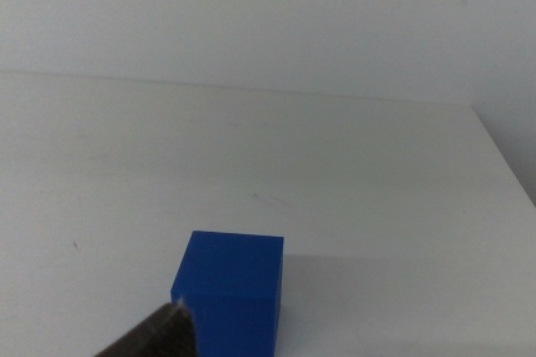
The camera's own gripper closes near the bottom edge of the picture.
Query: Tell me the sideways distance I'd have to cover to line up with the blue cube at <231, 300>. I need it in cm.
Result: 6 cm left, more or less.
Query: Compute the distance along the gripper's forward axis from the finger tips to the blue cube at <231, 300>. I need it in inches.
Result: 5 in more.
